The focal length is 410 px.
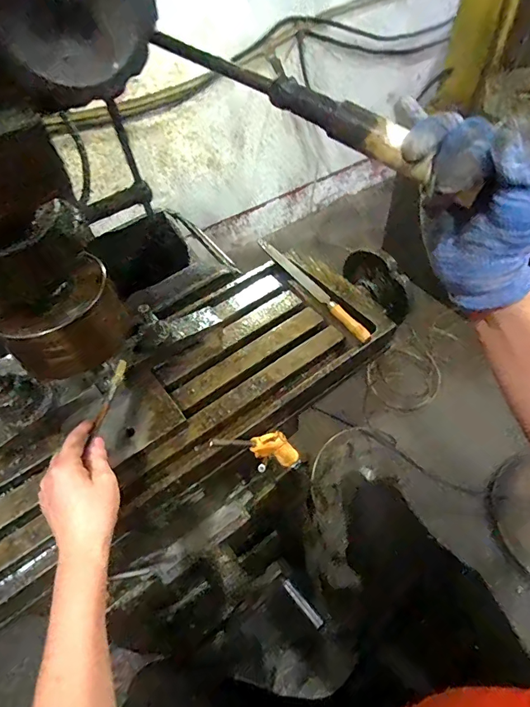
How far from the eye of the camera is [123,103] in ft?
4.516

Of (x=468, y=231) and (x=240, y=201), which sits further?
(x=240, y=201)

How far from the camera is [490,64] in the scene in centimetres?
129.5

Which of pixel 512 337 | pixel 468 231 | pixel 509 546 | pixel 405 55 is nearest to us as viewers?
pixel 468 231

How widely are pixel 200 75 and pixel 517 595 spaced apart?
190.1 centimetres

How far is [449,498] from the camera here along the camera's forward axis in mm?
1275

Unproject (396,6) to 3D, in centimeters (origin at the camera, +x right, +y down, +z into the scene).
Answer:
(54.0, -142.3, 168.0)

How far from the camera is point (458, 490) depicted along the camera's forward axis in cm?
129.3

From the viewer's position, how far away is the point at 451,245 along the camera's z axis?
10.96 inches

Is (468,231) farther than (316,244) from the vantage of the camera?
No

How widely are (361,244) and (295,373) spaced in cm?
172.1

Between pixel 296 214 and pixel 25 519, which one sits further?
pixel 296 214

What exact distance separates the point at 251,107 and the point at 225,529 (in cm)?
164.4

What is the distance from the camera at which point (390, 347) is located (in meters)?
1.519

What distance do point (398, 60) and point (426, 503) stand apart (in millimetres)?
1995

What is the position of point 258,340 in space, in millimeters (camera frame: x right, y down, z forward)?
(-9, -18, 596)

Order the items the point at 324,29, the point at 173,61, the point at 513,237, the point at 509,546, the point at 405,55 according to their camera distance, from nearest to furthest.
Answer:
the point at 513,237, the point at 509,546, the point at 173,61, the point at 324,29, the point at 405,55

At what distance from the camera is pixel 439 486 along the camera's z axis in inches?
50.69

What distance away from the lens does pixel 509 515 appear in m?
1.257

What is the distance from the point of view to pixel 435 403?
1.484 metres

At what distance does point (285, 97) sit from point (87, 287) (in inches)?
10.38

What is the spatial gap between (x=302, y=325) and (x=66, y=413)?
339 mm

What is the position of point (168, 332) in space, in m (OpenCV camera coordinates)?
(-0.130, -0.028, 0.551)
